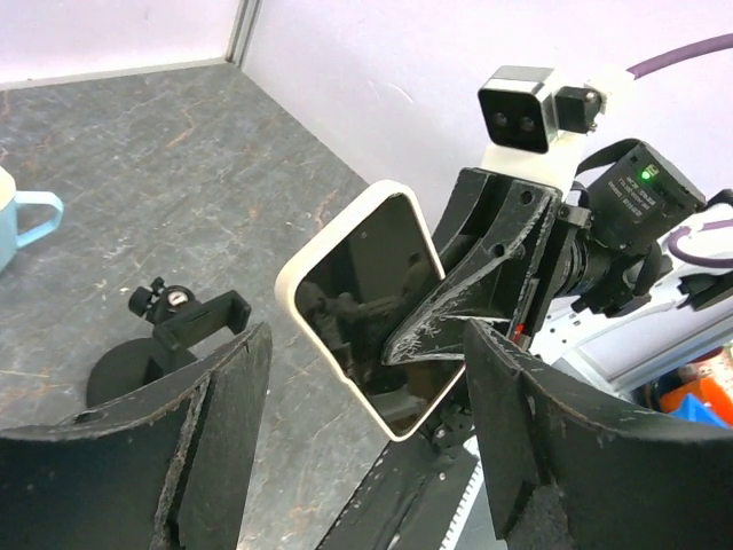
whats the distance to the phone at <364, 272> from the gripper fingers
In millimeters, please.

50 mm

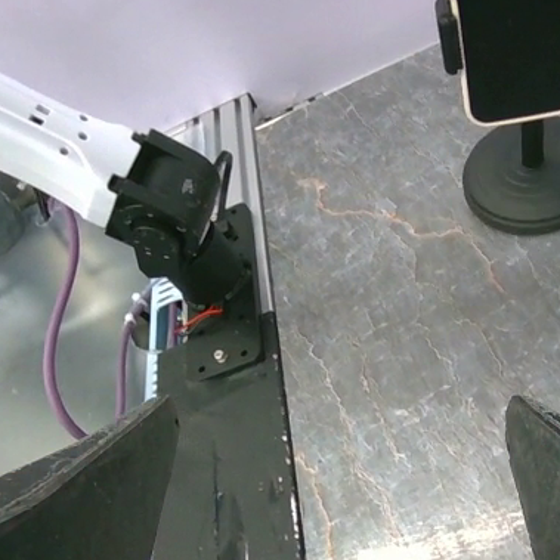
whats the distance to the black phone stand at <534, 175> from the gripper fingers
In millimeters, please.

370 mm

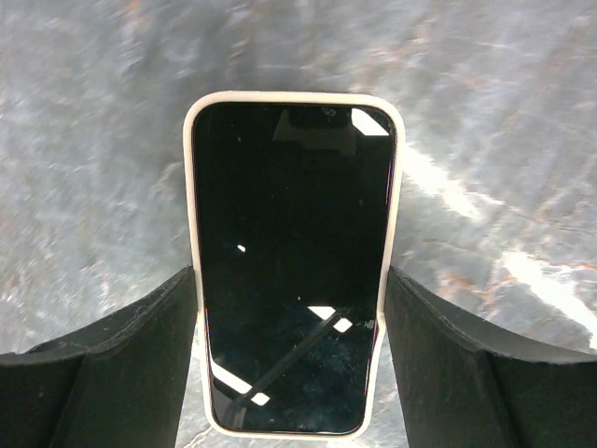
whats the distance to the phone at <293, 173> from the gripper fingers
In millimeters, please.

44 mm

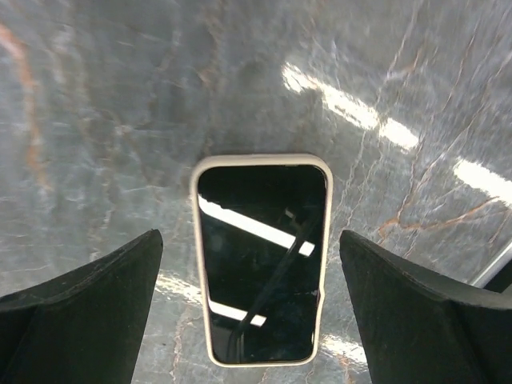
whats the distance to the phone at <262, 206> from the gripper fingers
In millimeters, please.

28 mm

